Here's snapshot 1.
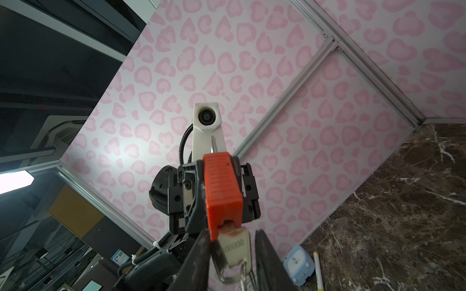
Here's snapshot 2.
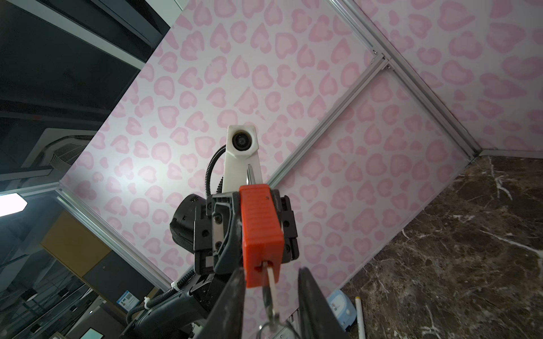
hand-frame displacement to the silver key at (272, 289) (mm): right 2, down 2, back 4
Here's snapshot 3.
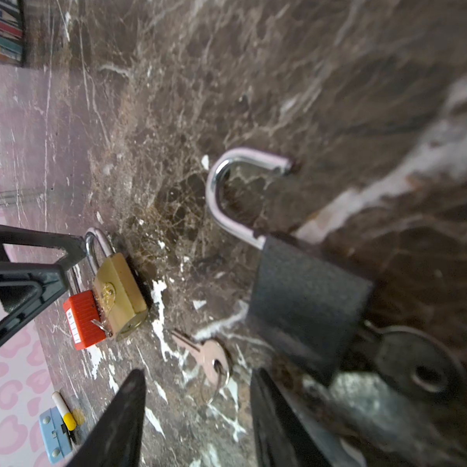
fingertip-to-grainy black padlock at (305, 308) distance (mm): 52
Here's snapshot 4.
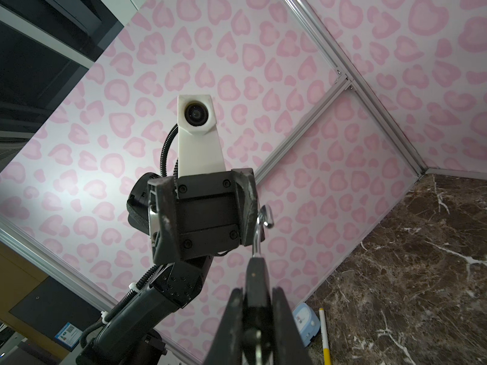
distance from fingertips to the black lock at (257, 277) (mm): 12
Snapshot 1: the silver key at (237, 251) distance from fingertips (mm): 9
